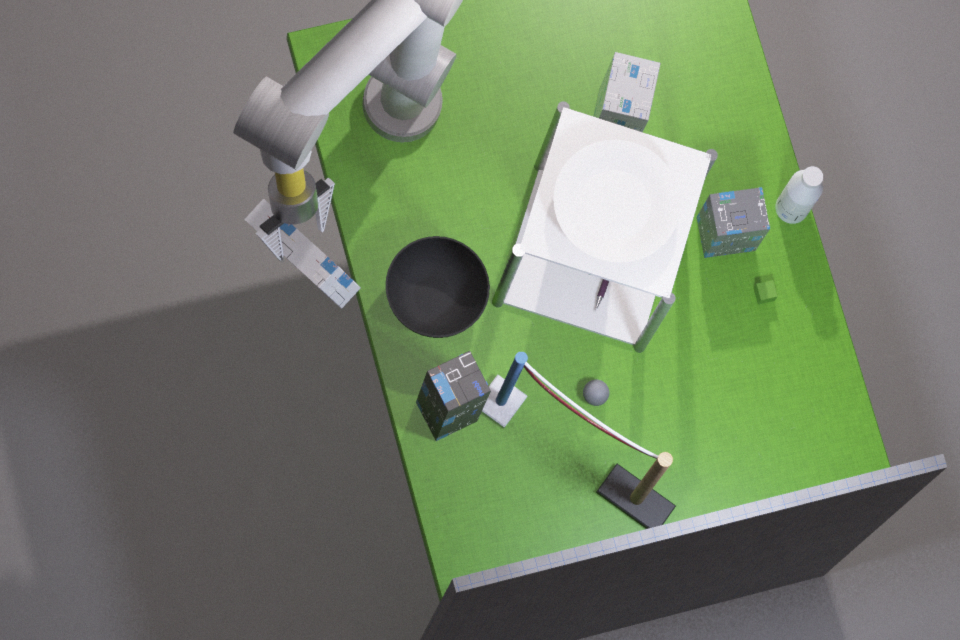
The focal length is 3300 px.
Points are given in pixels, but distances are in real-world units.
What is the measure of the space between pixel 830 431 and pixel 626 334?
335 millimetres

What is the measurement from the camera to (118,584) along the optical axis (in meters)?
5.353

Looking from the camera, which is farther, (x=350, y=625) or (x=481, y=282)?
(x=350, y=625)

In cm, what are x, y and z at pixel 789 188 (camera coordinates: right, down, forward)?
(45.7, -19.4, 486.8)

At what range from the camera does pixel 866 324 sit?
5.595m

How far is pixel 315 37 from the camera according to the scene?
4966 millimetres

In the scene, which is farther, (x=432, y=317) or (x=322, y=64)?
(x=432, y=317)

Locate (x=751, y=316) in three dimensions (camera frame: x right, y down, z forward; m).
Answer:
(0.406, -0.005, 4.925)

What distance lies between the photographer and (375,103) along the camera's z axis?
4913 mm

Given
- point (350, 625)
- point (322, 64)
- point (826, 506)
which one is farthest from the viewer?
point (350, 625)

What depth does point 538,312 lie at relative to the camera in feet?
16.024

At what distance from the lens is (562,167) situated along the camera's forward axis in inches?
183.34

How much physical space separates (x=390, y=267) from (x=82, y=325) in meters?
0.823

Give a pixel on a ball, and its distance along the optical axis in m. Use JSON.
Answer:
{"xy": [596, 392], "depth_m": 4.831}

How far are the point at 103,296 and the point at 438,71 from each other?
3.246 ft

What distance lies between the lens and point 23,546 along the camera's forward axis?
17.561ft

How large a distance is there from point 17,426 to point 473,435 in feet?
3.078

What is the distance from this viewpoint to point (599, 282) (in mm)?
4905
